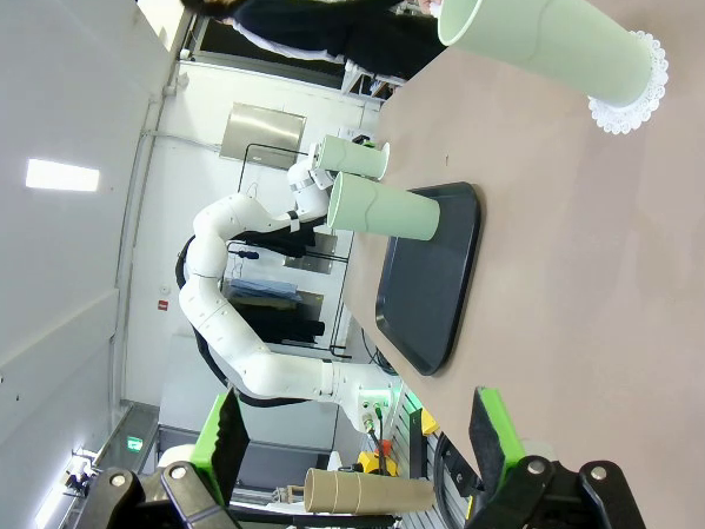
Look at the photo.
Please report the distance between the lens and point (x=113, y=158).
Options: 16.0 ft | 23.8 ft | 35.3 ft | 10.7 ft
10.7 ft
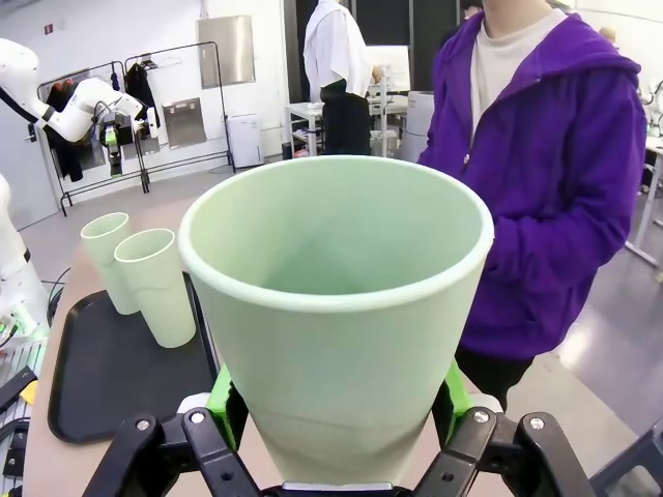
Please report the distance between the lens and point (x=466, y=91).
Options: 1.9 ft | 1.2 ft | 0.5 ft | 0.8 ft
1.9 ft
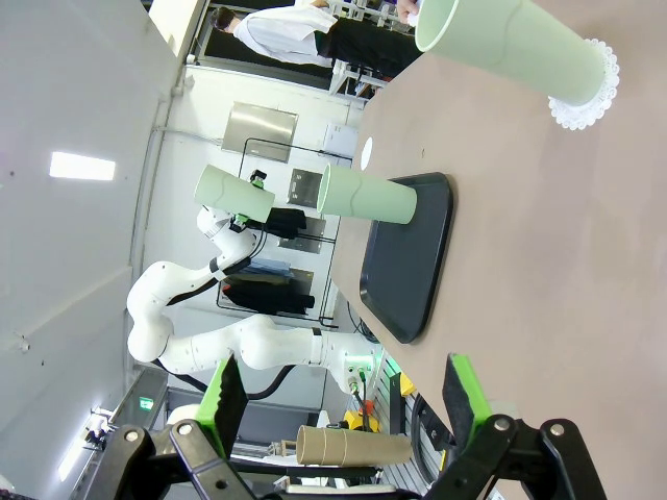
Please report the distance between the lens and point (x=466, y=422).
Options: 0.2 ft | 0.7 ft | 0.3 ft | 0.1 ft
0.3 ft
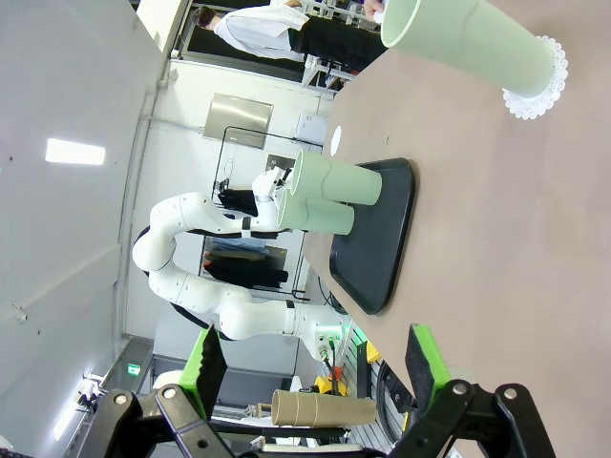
Please report the distance between the lens and point (x=591, y=218).
Options: 0.4 ft | 0.7 ft
0.7 ft
